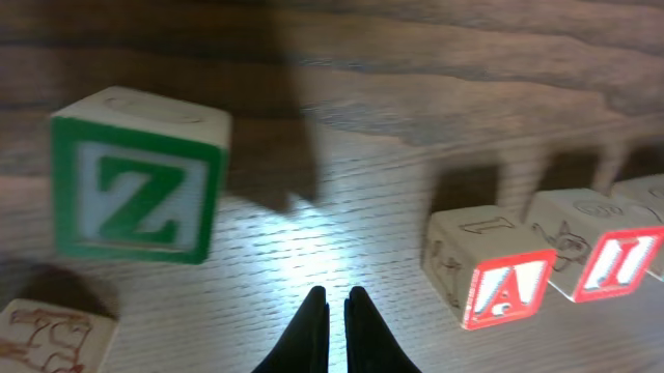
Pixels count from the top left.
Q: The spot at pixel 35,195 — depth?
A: 0.089m
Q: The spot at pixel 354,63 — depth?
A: 0.095m
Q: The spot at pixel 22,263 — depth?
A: 0.096m
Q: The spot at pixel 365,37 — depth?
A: 0.093m
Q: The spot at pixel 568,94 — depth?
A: 0.118m
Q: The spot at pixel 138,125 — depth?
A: 0.063m
